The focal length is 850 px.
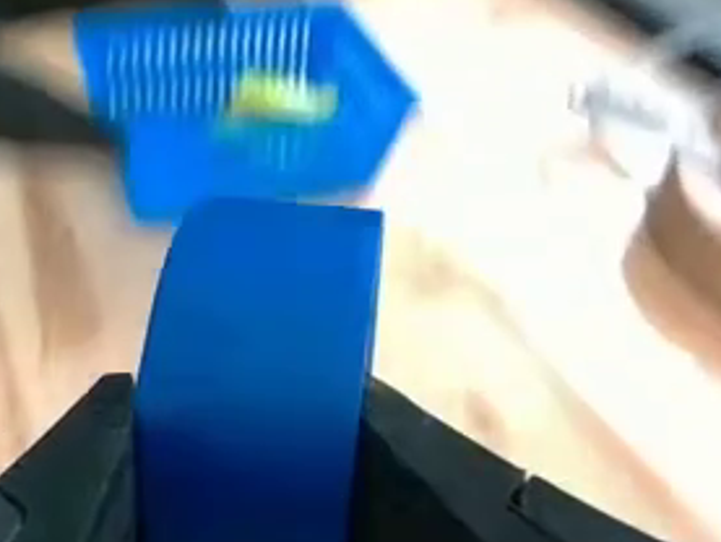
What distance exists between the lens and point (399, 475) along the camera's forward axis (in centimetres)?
8.5

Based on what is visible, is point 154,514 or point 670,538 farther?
point 670,538

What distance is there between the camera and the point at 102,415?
0.088 meters

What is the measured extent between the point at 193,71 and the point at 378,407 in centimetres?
39.7

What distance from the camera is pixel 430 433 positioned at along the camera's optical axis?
9.1cm

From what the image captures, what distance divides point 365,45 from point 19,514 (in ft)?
1.348

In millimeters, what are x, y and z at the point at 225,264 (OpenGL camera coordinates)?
(-16, 1, -101)

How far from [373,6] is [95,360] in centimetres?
35.4

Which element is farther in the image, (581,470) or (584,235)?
(584,235)

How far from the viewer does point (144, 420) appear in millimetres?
91

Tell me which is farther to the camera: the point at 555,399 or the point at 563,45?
the point at 563,45

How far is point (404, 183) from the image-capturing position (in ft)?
1.500

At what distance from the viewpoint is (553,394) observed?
1.219ft

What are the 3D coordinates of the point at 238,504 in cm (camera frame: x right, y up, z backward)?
(-1.4, -2.6, -9.3)

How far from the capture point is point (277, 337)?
3.75 inches

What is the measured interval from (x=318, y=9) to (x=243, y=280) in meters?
0.402

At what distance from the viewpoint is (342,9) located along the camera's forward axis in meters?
0.468

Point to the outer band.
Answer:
(251, 397)
